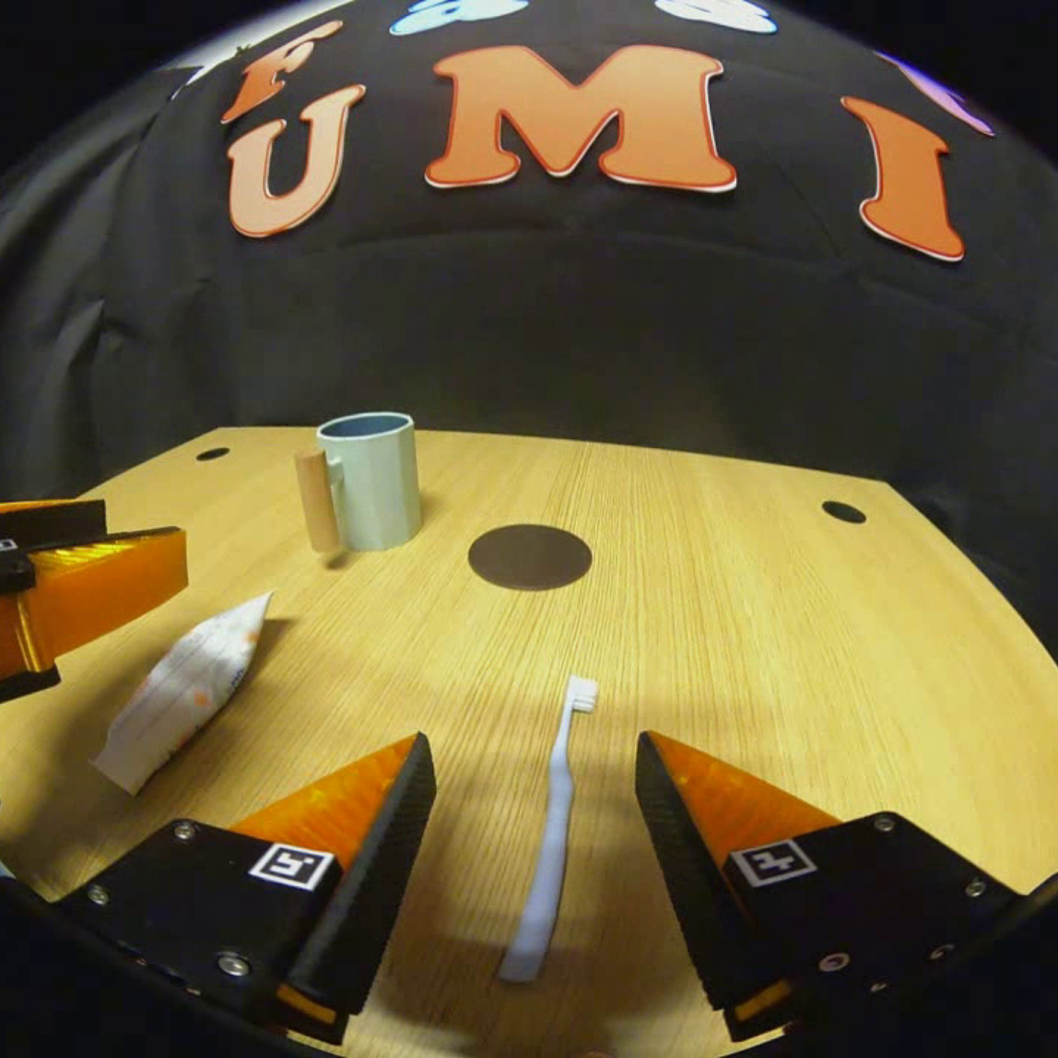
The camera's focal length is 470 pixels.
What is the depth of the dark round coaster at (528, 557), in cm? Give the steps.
Real span ≈ 9.1 cm
Opposite edges: (469, 552), (591, 562)
Span in pixels = sqrt((591 - 469)^2 + (562 - 552)^2) = 122 px
Distance from the camera = focal length * real span / span in pixels = 470 * 9.1 / 122 = 35.1 cm
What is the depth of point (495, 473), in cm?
50.0
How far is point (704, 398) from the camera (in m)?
0.526
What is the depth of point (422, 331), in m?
0.550
